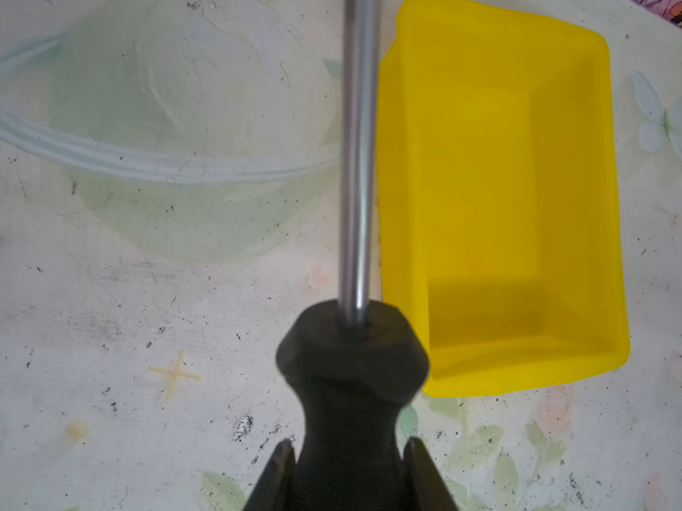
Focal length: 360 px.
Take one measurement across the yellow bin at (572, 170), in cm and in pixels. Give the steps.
True span ≈ 25.2 cm
Edges: (484, 4), (511, 391)
Span in the image = sqrt((511 - 484)^2 + (391 - 4)^2) = 388 px
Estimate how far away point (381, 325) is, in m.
0.077
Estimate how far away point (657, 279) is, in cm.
39.7
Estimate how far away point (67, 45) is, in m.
0.239
